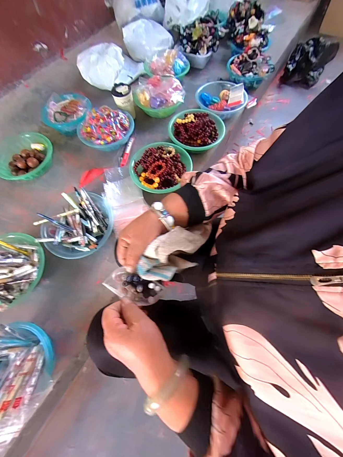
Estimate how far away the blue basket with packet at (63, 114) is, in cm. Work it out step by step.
Opposite edges: (81, 94), (57, 131)
Physical size ≈ 21.0 cm
Apparent size = √((81 - 57)² + (131 - 94)²) = 44 px
Focal length ≈ 180 px
Depth = focal length · physical size / apparent size = 180 · 21.0 / 44 = 85.9 cm
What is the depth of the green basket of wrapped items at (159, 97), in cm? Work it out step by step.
Opposite edges: (133, 95), (184, 95)
Physical size ≈ 24.9 cm
Apparent size = 184 - 133 = 51 px
Depth = focal length · physical size / apparent size = 180 · 24.9 / 51 = 87.9 cm
